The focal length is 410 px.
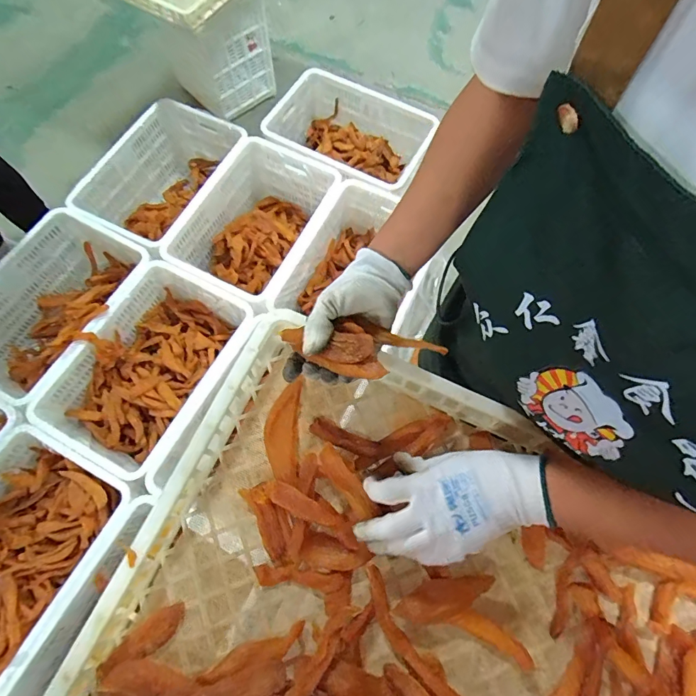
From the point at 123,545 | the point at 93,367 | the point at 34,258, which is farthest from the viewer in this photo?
the point at 34,258

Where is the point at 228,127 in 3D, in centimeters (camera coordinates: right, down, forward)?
(-41.1, -75.5, 138.5)

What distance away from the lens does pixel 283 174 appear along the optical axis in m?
1.384

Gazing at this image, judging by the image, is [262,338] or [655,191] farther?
[262,338]

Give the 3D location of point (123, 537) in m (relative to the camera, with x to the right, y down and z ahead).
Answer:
(-0.527, 0.445, 0.945)

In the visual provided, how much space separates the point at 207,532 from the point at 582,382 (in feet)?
1.249

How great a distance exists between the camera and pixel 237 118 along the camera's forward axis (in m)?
1.686

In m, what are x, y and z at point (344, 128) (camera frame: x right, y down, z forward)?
(-0.014, -0.822, 1.523)

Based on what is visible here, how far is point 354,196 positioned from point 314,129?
46.2cm

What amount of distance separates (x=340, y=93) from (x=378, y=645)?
160.8cm

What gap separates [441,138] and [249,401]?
1.141 ft

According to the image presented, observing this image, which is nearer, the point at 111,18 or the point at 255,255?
the point at 255,255

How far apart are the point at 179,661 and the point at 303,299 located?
1031 mm

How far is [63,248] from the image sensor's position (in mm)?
1339

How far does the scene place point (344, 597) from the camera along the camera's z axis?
0.403 metres

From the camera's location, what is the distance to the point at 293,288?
4.047ft

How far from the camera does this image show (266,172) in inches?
54.97

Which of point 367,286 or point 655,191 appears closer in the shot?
point 655,191

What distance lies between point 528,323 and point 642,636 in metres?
0.357

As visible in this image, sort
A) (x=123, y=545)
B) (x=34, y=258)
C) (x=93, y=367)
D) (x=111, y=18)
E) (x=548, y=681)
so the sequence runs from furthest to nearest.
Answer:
(x=111, y=18) → (x=34, y=258) → (x=93, y=367) → (x=123, y=545) → (x=548, y=681)

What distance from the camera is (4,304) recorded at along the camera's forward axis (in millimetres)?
1271

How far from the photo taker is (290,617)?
1.299ft

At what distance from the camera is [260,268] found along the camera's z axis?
4.385 feet
